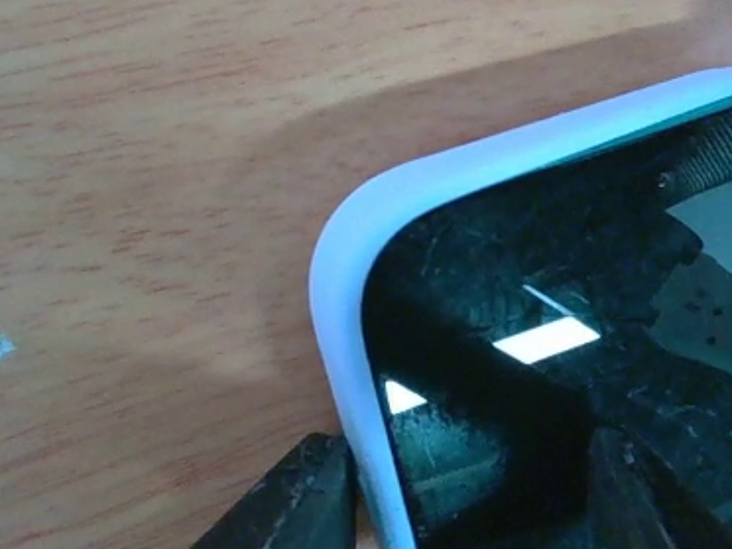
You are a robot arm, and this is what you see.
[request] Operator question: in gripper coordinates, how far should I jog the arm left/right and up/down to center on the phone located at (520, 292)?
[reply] Right: 0.5 cm / up: 2.3 cm
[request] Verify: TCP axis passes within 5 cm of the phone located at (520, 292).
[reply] Yes
